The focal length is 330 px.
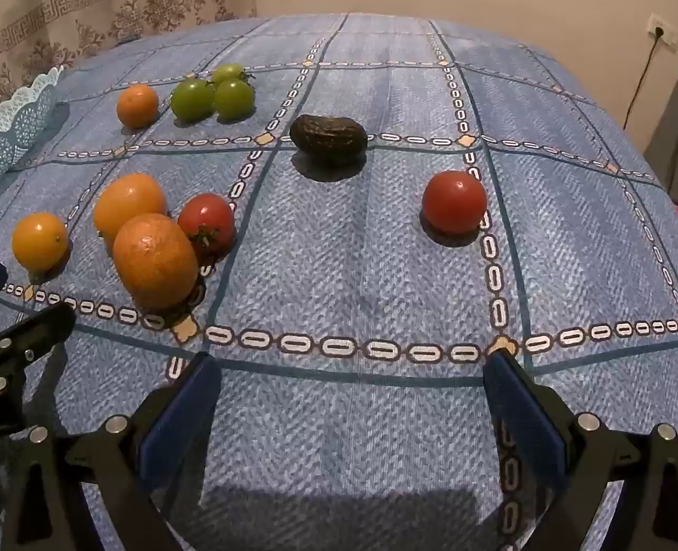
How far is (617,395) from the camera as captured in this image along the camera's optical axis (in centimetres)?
8.7

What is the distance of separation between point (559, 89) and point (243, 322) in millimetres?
354

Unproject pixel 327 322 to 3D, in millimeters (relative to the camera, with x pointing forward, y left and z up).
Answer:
(122, 4, -18)

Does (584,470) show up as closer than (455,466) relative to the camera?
Yes

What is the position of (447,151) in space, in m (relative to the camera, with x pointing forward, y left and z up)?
(0.175, -0.064, 0.073)

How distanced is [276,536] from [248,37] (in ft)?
1.53

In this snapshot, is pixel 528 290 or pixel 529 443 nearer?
pixel 529 443

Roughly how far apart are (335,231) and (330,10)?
44.39 inches

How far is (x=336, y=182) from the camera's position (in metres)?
0.17

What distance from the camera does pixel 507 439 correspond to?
0.09 m

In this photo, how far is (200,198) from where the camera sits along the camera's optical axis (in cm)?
13.2

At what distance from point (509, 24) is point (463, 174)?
112.3 cm

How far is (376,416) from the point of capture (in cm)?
10.2

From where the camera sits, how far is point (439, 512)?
0.08 metres

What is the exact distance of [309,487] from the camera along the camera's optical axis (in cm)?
9.0

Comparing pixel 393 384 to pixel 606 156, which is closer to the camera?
pixel 393 384

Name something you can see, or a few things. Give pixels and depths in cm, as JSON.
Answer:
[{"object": "lone red tomato", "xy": [455, 201], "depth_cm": 12.7}, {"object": "dark avocado", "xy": [329, 138], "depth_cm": 15.1}]

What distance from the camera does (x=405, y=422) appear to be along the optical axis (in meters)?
0.10
